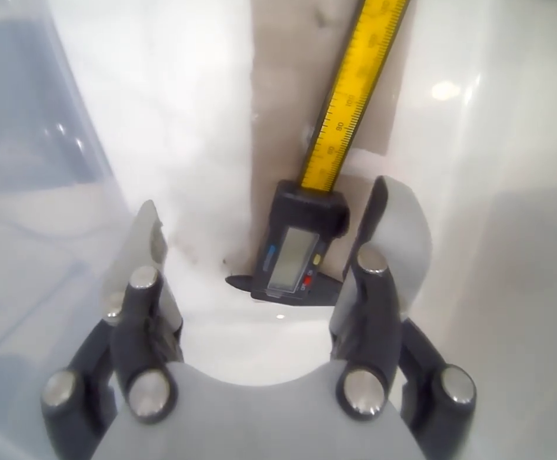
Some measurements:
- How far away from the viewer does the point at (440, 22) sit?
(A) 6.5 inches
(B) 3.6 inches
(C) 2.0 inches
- (B) 3.6 inches
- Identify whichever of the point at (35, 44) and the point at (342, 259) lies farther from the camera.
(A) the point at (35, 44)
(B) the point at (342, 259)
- (B) the point at (342, 259)
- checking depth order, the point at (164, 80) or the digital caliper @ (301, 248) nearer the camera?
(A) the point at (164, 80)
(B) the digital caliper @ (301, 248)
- (A) the point at (164, 80)
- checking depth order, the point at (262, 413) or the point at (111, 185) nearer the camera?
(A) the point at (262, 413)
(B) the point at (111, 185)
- (A) the point at (262, 413)
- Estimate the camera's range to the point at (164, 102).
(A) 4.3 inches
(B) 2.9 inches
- (A) 4.3 inches
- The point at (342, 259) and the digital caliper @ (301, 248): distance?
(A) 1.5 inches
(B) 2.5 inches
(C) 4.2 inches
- (A) 1.5 inches
